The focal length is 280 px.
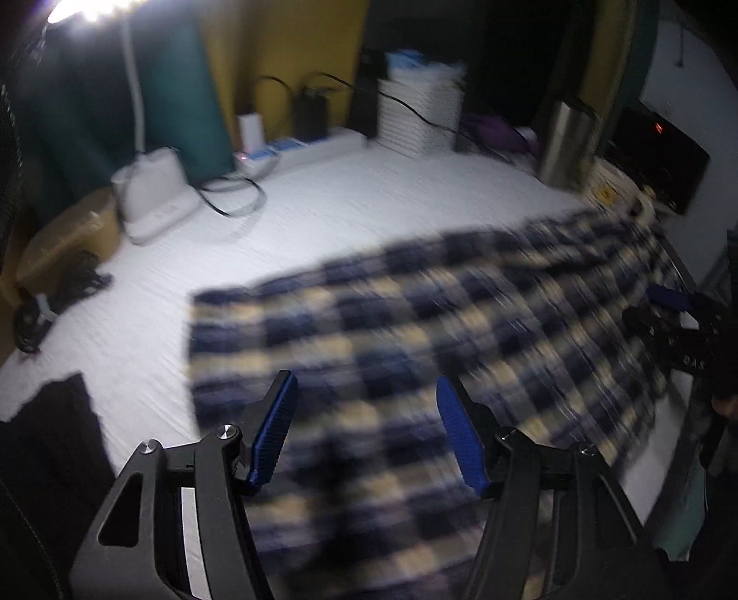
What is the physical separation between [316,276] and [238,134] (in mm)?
279

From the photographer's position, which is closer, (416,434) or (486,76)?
(416,434)

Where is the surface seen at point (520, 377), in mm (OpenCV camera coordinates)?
(100, 47, 160)

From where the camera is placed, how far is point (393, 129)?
381 millimetres

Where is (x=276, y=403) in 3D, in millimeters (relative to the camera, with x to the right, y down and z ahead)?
(-32, 34, 92)

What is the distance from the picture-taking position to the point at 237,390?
134mm

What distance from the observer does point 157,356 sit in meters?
0.16

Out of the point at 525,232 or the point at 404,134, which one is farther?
the point at 404,134

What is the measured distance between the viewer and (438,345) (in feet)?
0.56

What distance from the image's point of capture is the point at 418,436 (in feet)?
0.45

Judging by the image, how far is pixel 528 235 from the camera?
0.23m

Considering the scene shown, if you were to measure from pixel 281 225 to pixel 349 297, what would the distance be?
131mm

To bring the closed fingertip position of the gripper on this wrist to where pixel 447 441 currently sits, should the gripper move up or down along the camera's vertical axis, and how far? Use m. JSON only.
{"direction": "down", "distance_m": 0.039}

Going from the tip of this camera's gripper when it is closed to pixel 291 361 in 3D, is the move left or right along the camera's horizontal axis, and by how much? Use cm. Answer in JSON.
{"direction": "left", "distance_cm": 4.2}

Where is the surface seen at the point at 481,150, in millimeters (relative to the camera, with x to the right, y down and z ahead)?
(205, -277, 423)

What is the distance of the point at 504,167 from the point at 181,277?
48.8 cm

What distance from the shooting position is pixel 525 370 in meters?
0.16

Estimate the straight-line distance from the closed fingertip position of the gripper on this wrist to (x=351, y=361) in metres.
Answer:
0.03

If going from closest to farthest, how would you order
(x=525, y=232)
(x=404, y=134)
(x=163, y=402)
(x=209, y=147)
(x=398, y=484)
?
(x=398, y=484) < (x=163, y=402) < (x=525, y=232) < (x=209, y=147) < (x=404, y=134)

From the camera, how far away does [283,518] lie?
104 mm

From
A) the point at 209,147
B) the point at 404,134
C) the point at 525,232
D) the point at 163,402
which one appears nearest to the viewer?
the point at 163,402

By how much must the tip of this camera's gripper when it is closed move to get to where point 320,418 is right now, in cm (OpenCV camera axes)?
(-2.4, 2.4, 0.8)

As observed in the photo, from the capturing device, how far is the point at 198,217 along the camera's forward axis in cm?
27.4

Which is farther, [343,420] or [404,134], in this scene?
[404,134]

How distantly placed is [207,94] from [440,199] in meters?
0.31

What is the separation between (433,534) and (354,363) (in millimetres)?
105

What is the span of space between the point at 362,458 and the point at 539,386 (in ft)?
0.40
